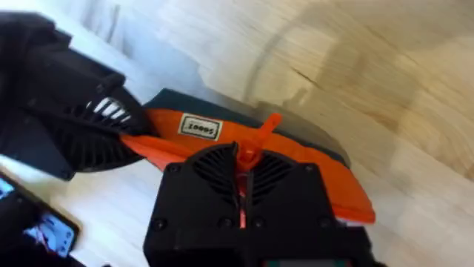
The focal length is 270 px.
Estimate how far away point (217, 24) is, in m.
0.278
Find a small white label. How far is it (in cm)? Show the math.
Position in the image: (201, 127)
Endpoints: (180, 122), (220, 131)
Apparent size = sqrt((220 - 180)^2 + (131 - 122)^2) = 41 px
Actual size: about 4.0 cm
Distance from the camera = focal length * actual size / apparent size = 270 * 4.0 / 41 = 26.3 cm
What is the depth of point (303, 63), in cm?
27.0
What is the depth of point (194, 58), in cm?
29.6
